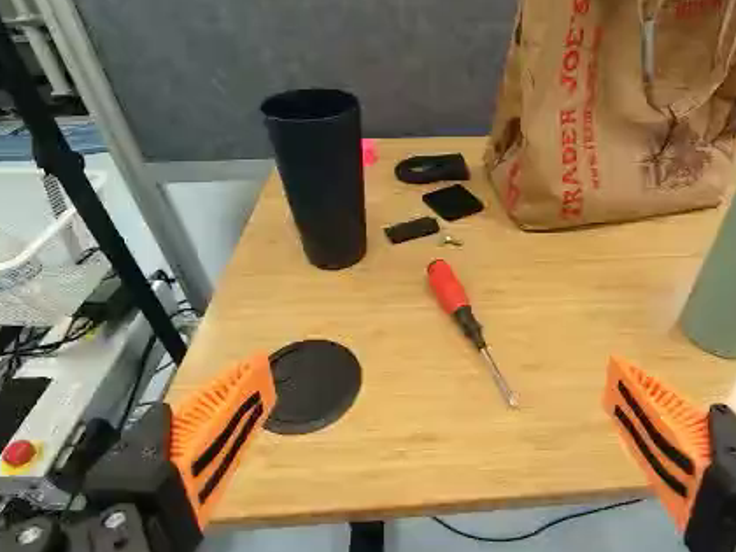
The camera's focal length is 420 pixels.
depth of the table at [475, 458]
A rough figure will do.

In this image, the depth of the table at [475, 458] is roughly 293 mm.

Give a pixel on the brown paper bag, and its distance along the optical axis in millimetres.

[580, 55], 412 mm

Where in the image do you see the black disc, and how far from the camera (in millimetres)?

[316, 384], 359 mm

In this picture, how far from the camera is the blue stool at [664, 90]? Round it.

I can't spot any blue stool.

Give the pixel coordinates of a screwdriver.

[456, 298]

